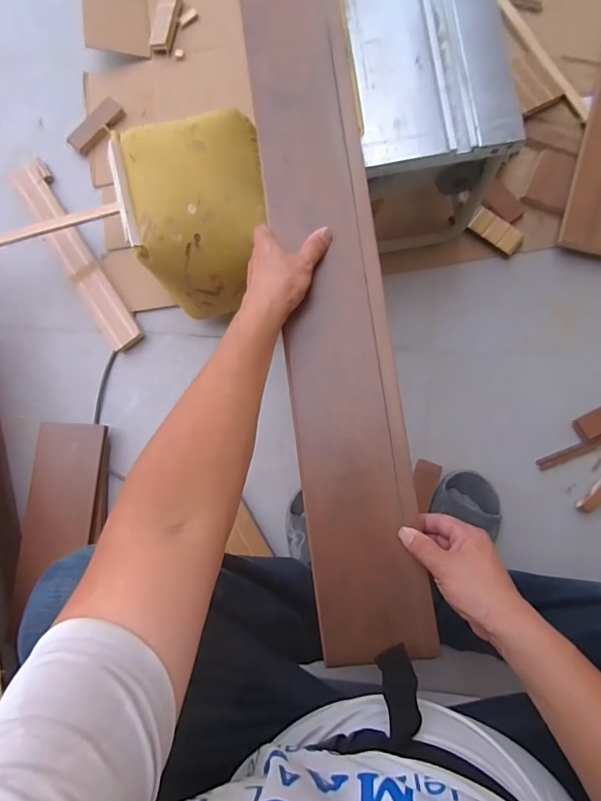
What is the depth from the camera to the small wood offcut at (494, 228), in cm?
80.7
